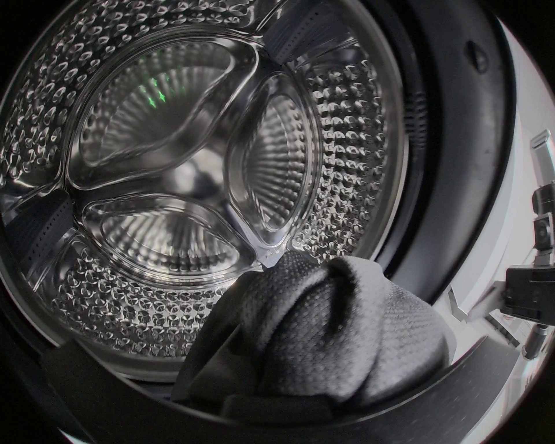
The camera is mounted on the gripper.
1. Find the depth of the steel drum @ (174, 174). In inches, please.
7.9 inches
2. For pixel (171, 138) and pixel (206, 226), whose distance to the camera is larger?
Pixel (206, 226)
3. Depth estimate for pixel (162, 170), please. In inches, please.
7.4 inches
4. does pixel (163, 102) exceed 14 inches in distance from the camera
True or false?
False
5. How much depth separates pixel (207, 136) from pixel (189, 206) (inches)?
1.7 inches
6. How far into the scene is pixel (158, 179), counting from the camera (inches)?
7.6 inches
